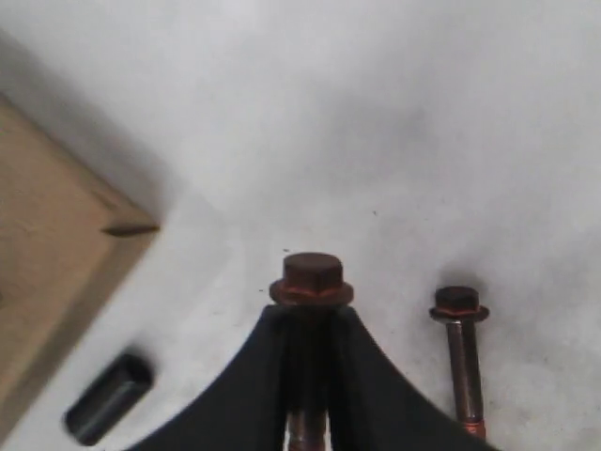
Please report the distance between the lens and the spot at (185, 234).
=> 18.9 centimeters
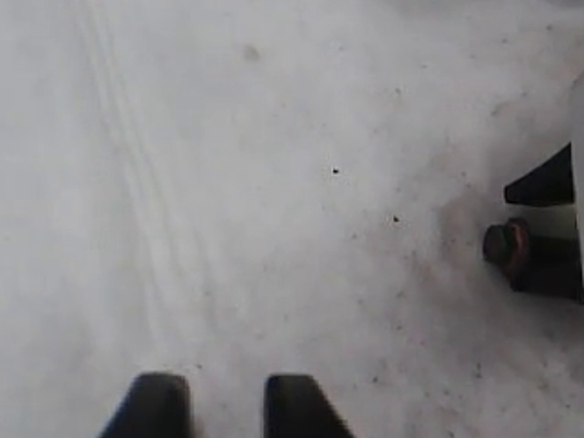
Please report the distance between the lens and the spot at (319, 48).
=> 33.8 centimeters
